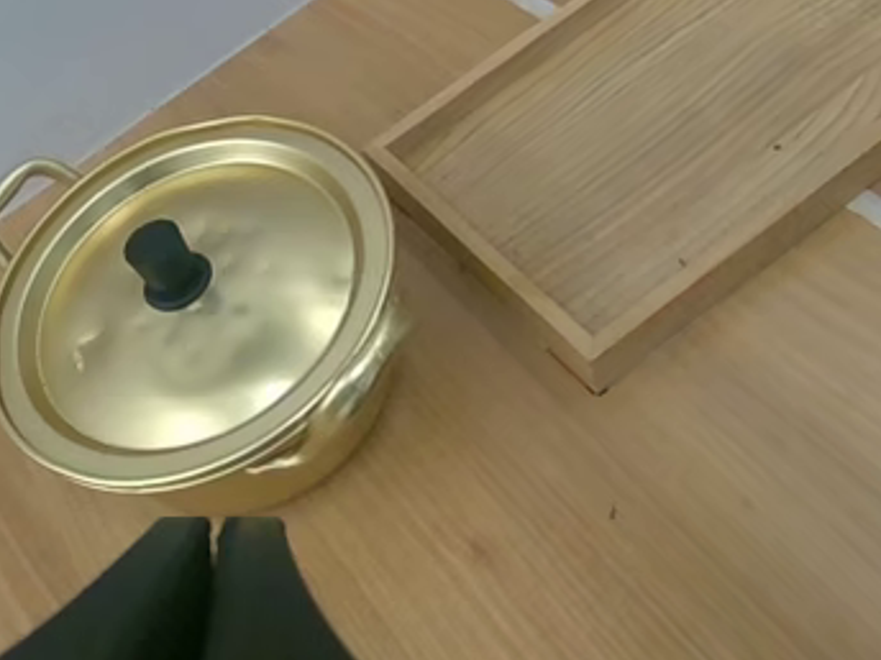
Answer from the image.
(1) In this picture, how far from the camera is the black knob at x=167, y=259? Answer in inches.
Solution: 14.1 in or so.
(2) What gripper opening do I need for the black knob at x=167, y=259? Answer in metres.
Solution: Something like 0.033 m.
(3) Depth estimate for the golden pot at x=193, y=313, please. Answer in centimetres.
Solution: Looks like 36.8 cm.
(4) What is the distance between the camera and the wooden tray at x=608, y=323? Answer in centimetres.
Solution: I'd say 38.8 cm.
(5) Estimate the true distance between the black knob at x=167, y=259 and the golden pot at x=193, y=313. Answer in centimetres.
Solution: 2.3 cm
